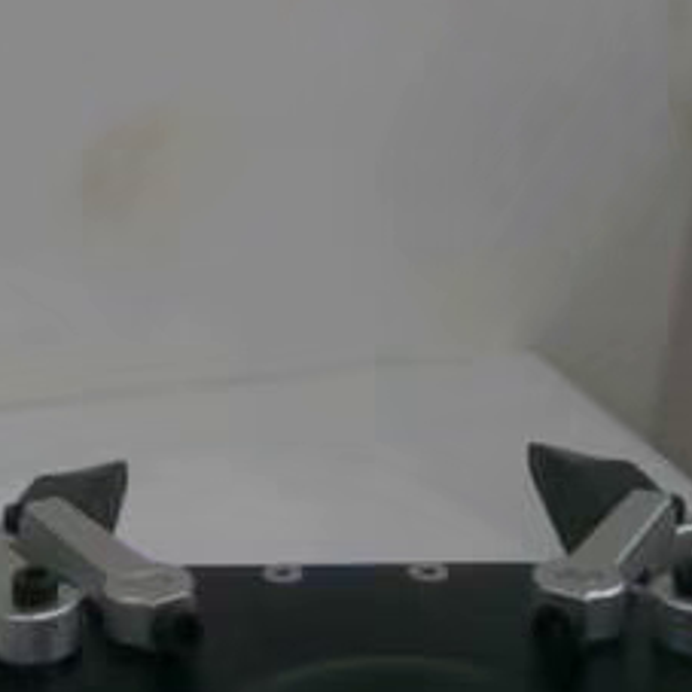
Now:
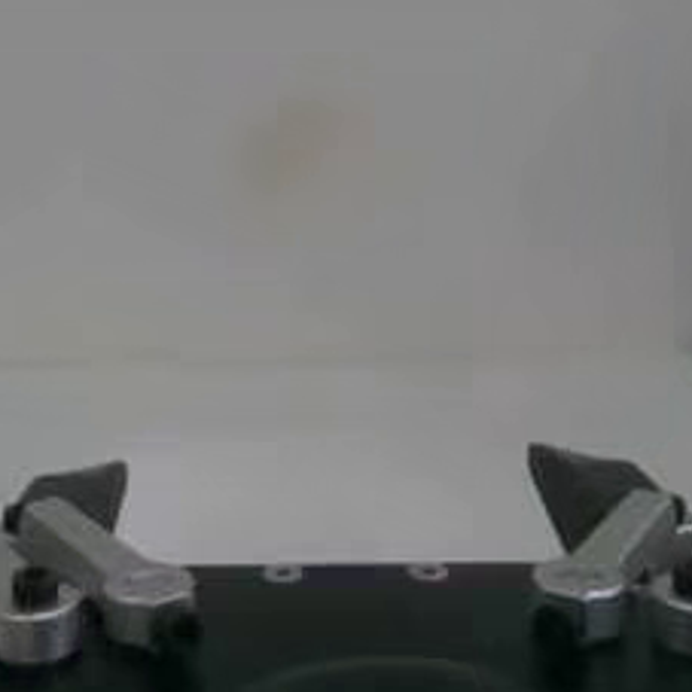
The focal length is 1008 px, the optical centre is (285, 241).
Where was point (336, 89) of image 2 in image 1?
[155, 115]
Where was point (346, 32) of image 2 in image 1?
[159, 56]
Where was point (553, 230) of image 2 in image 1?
[384, 242]
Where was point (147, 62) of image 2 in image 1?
out of view
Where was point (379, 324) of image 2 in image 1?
[218, 351]
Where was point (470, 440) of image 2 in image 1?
[311, 461]
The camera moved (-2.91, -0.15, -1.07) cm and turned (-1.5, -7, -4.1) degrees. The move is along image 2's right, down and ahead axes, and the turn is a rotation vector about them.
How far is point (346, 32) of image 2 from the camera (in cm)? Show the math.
Match in image 1: (159, 56)
Lens distortion: small
Without the rotation = (159, 56) rotated by (1.5, 7, 4.1) degrees = (297, 26)
Parallax in x = 297 - 346 = -49 px
Pixels from centre = 297 - 285 = 12 px
Depth = (focal length · move right - pixels from centre · move ahead) / parallax = (1008 · (-2.91) - 12 · (-1.07)) / (-49) = (-2933.28 - (-12.84)) / (-49) = -2920.44 / (-49) = 59.6 cm
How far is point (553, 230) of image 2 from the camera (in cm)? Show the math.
Match in image 1: (384, 242)
Lens distortion: small
Without the rotation = (384, 242) rotated by (1.5, 7, 4.1) degrees = (511, 227)
Parallax in x = 511 - 553 = -42 px
Pixels from centre = 511 - 285 = 226 px
Depth = (focal length · move right - pixels from centre · move ahead) / parallax = (1008 · (-2.91) - 226 · (-1.07)) / (-42) = (-2933.28 - (-241.82)) / (-42) = -2691.46 / (-42) = 64.1 cm
